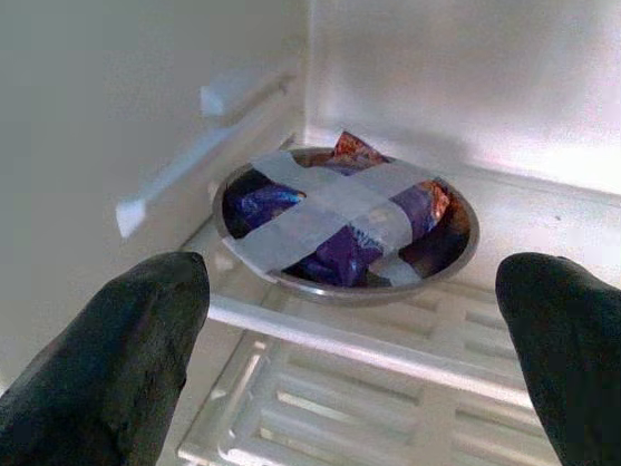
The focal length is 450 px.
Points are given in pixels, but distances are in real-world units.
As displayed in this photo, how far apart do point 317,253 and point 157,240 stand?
80 millimetres

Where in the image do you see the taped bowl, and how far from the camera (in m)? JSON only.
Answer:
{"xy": [343, 221], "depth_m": 0.238}

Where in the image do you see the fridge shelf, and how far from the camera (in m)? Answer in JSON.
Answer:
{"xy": [428, 365], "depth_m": 0.206}

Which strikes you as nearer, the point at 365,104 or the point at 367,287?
the point at 367,287

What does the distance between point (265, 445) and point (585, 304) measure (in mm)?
300

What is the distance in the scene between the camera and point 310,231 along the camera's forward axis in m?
0.23

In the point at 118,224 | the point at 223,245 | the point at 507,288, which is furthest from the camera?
the point at 223,245

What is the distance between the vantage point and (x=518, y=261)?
0.315 ft

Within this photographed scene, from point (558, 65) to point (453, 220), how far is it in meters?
0.16

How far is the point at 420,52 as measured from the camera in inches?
13.96

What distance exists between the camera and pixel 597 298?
7.3 centimetres

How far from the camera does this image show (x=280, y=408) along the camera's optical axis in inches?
13.62

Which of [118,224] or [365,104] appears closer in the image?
[118,224]

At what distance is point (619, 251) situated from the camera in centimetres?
38.8

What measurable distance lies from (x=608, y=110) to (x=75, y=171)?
352mm

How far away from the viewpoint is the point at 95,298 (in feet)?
0.24

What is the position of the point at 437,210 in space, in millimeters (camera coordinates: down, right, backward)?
(-13, 75, -265)

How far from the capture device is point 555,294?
0.262 feet

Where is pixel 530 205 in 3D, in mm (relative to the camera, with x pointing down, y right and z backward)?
(-24, 192, -393)
